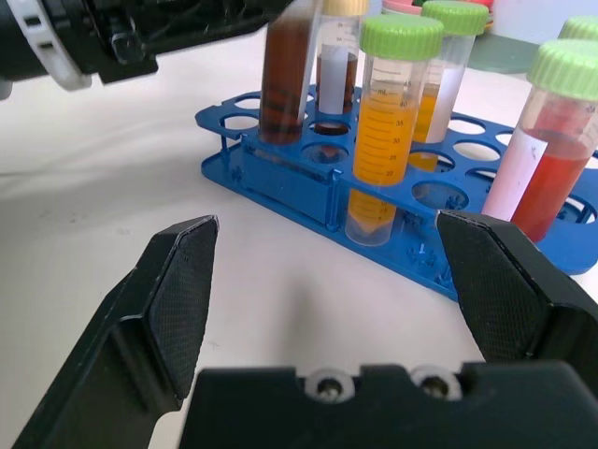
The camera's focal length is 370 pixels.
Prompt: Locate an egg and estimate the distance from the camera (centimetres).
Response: I can't see the egg here.

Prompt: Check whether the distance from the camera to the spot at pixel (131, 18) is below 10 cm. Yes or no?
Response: no

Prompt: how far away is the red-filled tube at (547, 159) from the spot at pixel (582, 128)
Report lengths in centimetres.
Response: approx. 1.4 cm

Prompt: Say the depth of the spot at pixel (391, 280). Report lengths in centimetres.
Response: approx. 19.4 cm

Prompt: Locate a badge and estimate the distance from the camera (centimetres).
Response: This photo doesn't show any badge.

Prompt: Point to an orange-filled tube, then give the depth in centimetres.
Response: (389, 130), 16.9 cm

